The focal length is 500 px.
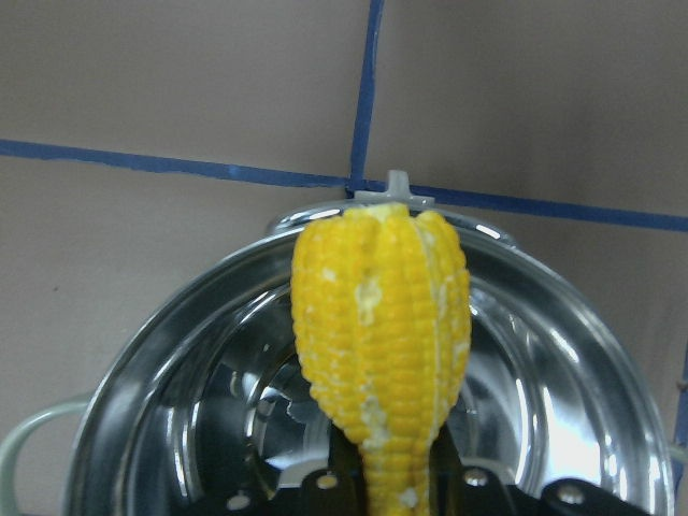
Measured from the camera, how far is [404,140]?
319 mm

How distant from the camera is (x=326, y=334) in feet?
0.399

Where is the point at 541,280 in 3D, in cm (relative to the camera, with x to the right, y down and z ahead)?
(7.6, 0.8, 19.4)

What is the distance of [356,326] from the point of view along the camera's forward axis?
11.9cm

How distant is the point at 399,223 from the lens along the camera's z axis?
0.407 feet

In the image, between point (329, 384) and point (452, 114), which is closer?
point (329, 384)

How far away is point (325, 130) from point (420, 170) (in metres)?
0.066

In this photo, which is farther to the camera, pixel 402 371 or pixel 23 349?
pixel 23 349

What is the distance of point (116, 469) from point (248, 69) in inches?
9.38

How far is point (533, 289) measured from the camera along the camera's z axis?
0.198m

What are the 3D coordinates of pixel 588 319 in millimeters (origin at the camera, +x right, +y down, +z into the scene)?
(94, 23, 194)

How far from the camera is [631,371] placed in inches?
7.66

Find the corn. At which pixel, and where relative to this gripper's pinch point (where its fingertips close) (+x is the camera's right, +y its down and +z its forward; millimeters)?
[381, 347], offset (-4, -37, -42)

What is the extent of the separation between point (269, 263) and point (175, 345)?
1.98 inches

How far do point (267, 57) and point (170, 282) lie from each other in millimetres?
156

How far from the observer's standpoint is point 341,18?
0.316m

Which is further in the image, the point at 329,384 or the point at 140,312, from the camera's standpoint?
the point at 140,312

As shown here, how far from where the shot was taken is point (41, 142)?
314mm
